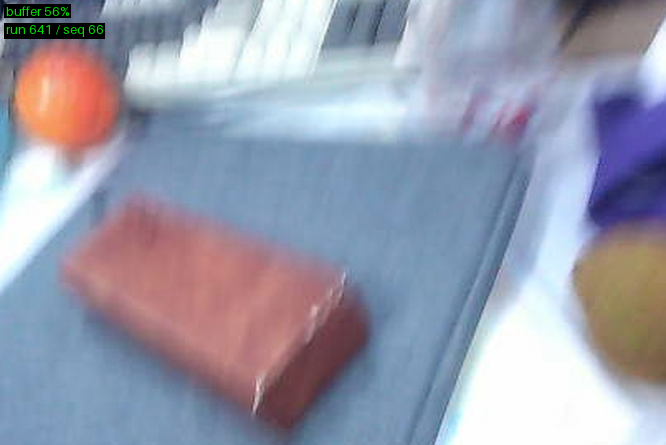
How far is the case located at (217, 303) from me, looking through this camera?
32.5 cm
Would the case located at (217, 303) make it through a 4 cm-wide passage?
no
